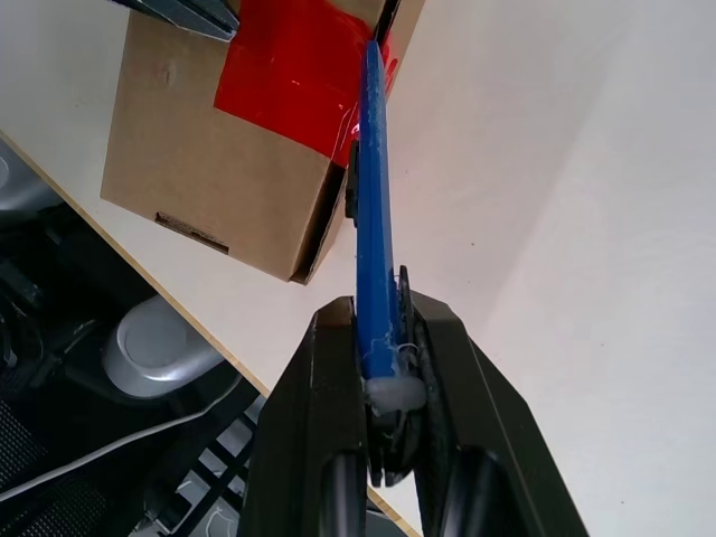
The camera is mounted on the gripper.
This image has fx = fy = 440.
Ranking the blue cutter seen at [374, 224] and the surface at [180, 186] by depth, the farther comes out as the surface at [180, 186].
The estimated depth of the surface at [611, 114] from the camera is 0.195 m.
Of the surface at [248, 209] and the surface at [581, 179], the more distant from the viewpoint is the surface at [581, 179].
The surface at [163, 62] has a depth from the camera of 0.158 m.
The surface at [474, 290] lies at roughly 0.228 m from the camera.
